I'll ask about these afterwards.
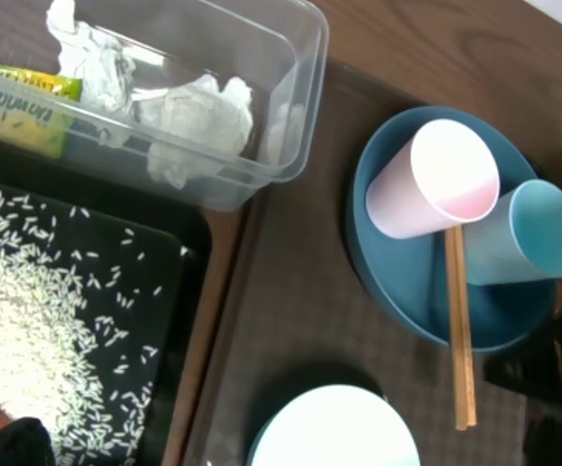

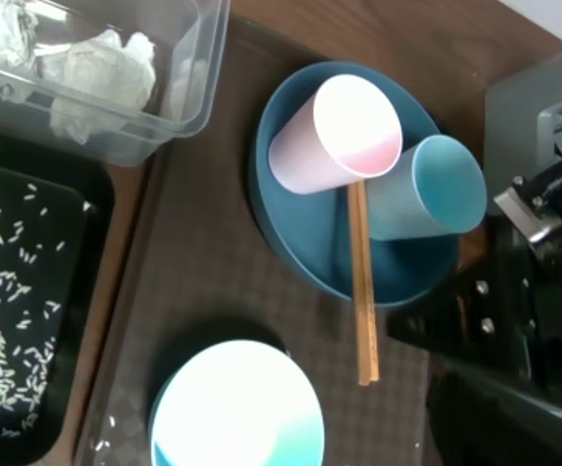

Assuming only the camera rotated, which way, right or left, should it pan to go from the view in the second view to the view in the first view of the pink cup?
left

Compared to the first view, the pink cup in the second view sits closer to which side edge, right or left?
left

